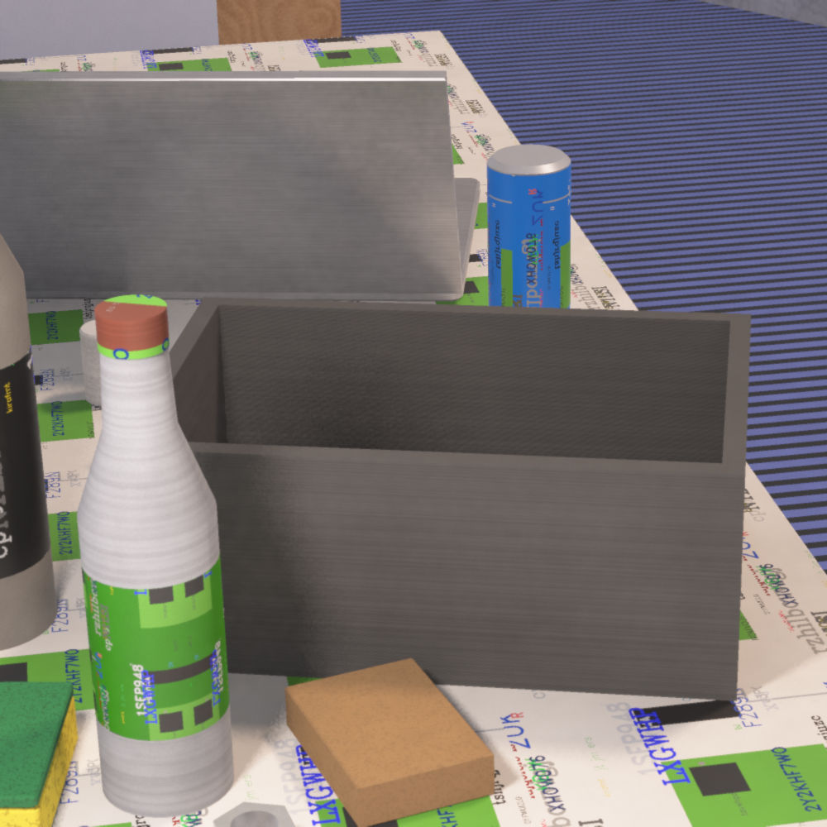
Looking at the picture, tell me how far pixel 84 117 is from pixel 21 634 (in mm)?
415

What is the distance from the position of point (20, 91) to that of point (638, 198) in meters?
2.496

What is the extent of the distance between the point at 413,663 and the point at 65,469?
34.2 cm

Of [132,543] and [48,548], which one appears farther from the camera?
[48,548]

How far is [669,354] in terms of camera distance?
1.232m

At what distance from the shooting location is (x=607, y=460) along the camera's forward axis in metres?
1.064

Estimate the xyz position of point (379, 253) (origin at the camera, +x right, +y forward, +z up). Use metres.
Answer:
(-0.023, 1.547, 0.108)

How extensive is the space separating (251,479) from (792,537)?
0.329m

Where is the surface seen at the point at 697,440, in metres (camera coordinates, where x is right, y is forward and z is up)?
(0.155, 1.250, -0.015)

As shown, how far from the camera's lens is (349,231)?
153.0 cm

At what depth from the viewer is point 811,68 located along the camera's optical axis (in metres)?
4.544

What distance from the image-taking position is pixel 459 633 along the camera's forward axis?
1103 mm

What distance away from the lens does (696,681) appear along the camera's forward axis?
43.07 inches

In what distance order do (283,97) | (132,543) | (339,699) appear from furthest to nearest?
(283,97) > (339,699) > (132,543)

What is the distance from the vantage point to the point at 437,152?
1457mm

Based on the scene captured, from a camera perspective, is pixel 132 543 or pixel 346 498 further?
pixel 346 498

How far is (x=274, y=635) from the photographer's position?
1118mm
